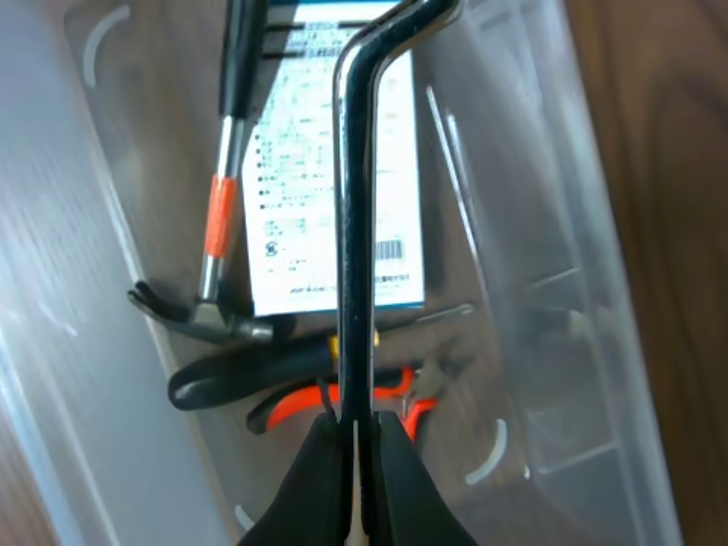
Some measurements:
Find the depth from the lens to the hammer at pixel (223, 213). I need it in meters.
0.21 m

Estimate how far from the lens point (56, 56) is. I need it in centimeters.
22 cm

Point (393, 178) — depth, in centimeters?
21 cm

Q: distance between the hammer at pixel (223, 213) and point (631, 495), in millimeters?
265 mm

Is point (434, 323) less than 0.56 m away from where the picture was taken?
yes

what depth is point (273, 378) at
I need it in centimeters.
22 cm

